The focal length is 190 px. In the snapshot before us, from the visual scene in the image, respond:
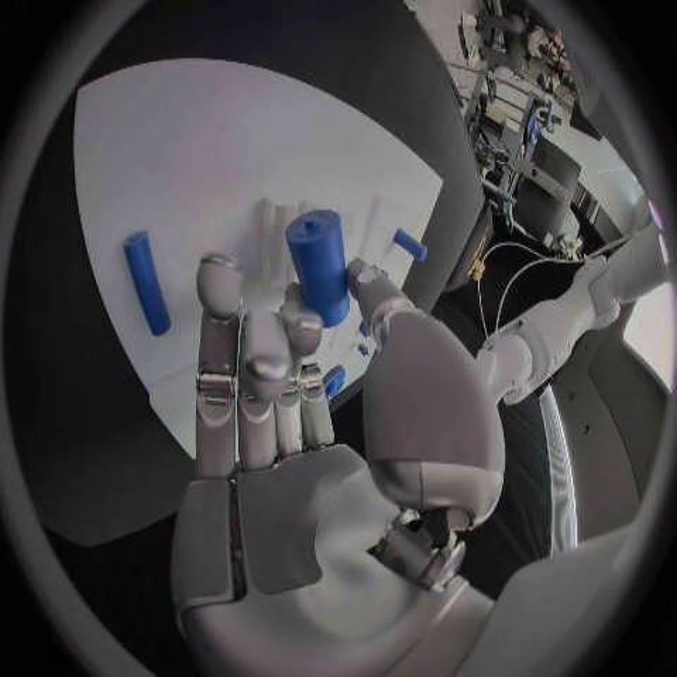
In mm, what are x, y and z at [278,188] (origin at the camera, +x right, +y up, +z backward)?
(-36, 80, -109)

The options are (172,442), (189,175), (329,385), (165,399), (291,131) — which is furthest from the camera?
(329,385)

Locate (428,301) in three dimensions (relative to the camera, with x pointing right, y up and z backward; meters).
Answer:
(0.292, 0.089, -0.535)

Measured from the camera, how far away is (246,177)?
92mm

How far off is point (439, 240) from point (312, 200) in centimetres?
33.4

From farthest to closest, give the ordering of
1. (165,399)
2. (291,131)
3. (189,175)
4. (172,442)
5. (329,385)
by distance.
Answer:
(329,385), (172,442), (165,399), (291,131), (189,175)

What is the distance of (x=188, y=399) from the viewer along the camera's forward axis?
0.473ft

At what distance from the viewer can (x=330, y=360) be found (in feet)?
0.986

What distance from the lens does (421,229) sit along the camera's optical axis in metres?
0.262

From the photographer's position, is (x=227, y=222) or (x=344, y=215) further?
(x=344, y=215)

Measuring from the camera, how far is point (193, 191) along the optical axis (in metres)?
0.076

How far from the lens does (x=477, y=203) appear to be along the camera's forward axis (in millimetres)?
411

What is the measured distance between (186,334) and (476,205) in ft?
2.217

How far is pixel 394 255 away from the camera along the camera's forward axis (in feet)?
0.815

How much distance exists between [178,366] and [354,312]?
21.2 centimetres

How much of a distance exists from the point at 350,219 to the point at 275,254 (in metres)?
0.076

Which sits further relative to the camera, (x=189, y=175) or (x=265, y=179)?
(x=265, y=179)

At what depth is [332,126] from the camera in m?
0.103

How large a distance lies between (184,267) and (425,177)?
275 millimetres

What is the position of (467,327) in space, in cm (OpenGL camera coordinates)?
(165.0, 9.3, -198.1)

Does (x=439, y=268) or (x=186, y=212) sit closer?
(x=186, y=212)

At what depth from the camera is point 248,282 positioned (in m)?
0.133

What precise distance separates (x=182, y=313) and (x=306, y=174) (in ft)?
0.386
